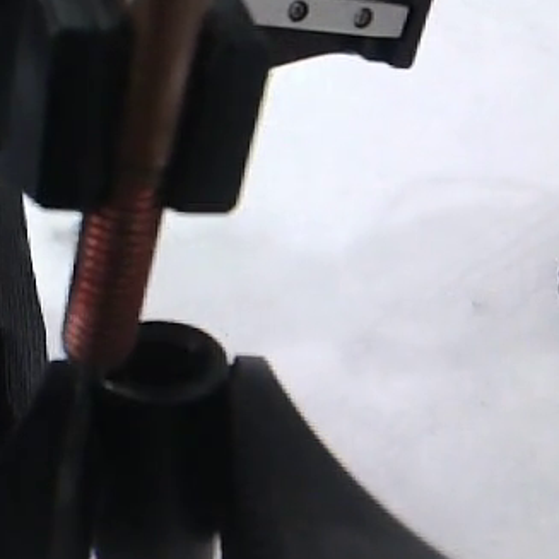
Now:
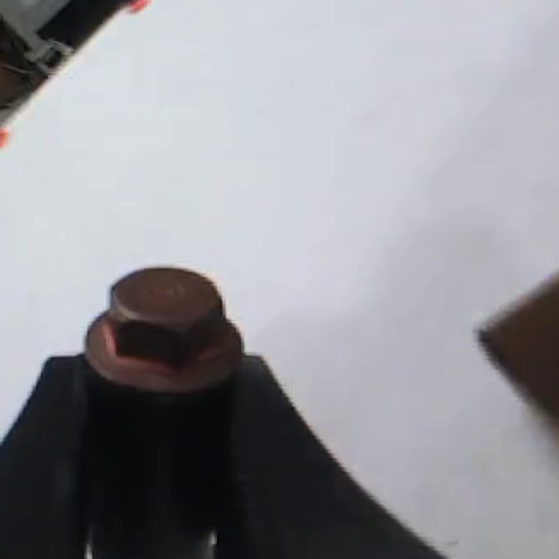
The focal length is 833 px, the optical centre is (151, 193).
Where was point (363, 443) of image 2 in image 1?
out of view
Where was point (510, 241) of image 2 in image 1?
out of view
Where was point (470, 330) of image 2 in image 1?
out of view
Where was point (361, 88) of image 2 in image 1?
out of view
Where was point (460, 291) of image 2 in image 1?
out of view
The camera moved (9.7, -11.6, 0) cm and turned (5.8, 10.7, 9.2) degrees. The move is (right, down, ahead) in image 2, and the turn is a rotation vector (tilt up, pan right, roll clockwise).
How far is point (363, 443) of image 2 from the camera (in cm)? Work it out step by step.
Match in image 1: out of view, so can't triangulate
Depth ≈ 31.5 cm
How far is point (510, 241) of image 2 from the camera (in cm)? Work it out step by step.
Match in image 1: out of view, so can't triangulate
Depth ≈ 33.1 cm
